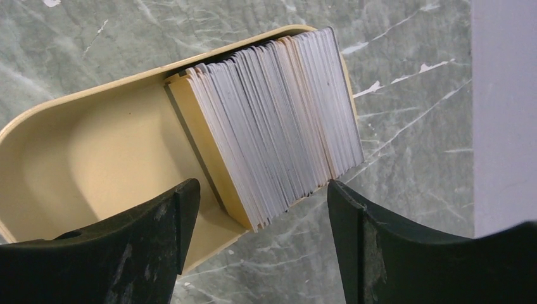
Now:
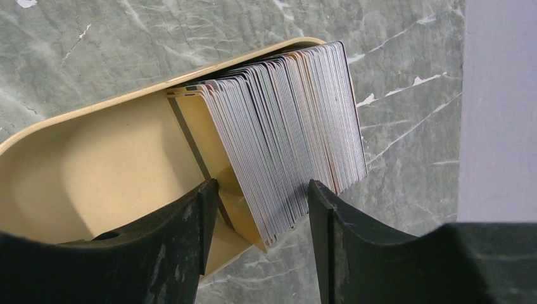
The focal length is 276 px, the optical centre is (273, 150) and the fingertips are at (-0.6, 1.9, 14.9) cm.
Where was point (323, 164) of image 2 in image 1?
[317, 148]
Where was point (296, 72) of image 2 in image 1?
[285, 56]
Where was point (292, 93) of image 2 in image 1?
[282, 76]
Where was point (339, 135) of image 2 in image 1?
[333, 120]
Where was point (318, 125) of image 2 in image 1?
[310, 109]
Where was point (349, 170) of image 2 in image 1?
[345, 155]
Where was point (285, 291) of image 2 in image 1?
[298, 278]
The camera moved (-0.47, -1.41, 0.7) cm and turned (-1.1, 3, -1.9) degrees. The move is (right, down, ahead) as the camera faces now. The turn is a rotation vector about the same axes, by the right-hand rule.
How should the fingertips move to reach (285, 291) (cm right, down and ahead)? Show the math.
Match in image 1: (298, 278)
Lens distortion: small
With the camera's turn undone = (298, 278) rotated by (1.1, -3, 1.9) degrees = (279, 272)
Parallax in y = 272 - 291 = -19 px
Pixels from centre = 272 - 150 = 122 px
Depth = (focal length * move down - pixels from centre * move ahead) / parallax = (276 * (-1.41) - 122 * 0.7) / (-19) = (-389.16 - 85.4) / (-19) = -474.56 / (-19) = 25.0 cm
Right of the camera = (x - centre x) * depth / focal length = (285 - 273) * 25.0 / 276 = 1.1 cm
Down from the camera = (y - centre y) * depth / focal length = (291 - 150) * 25.0 / 276 = 12.8 cm
From the fingertips = (right, down, depth) - fingertips = (1.1, 12.8, 25.0) - (-0.6, 1.9, 14.9) = (1.7, 10.9, 10.1) cm
Between the fingers? no
